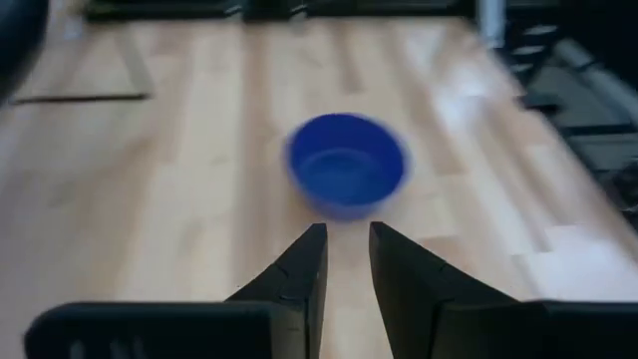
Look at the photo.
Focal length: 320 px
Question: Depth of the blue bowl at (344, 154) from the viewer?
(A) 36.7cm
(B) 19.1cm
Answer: A

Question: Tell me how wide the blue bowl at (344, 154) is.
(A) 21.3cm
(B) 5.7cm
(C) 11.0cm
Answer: C

